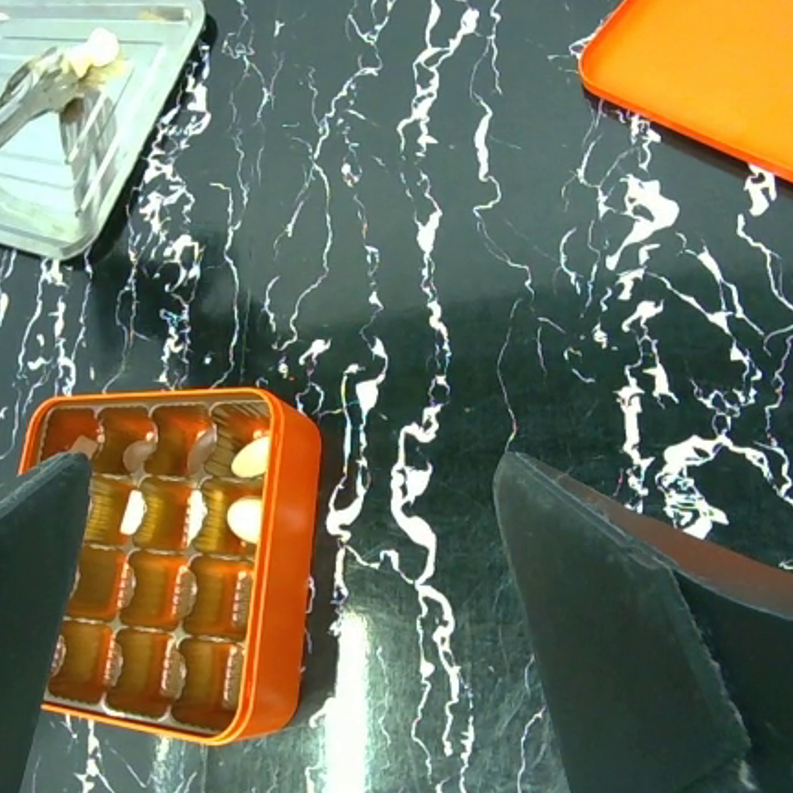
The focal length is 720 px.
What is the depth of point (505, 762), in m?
0.340
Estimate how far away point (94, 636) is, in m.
0.418
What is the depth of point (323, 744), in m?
0.379
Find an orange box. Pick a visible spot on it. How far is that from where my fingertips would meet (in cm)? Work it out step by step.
Where the fingertips would meet: pixel (288, 472), depth ≈ 14.9 cm
Orange box: pixel (182, 637), depth ≈ 39.9 cm
Ahead = object depth - fingertip depth = 39.9 - 14.9 = 25.0 cm
Right of the fingertips ≈ -6.2 cm
Down from the fingertips ≈ 12.5 cm
Straight-line distance = √(ahead² + right² + down²) = √(25.0² + (-6.2)² + 12.5²) = 28.6 cm
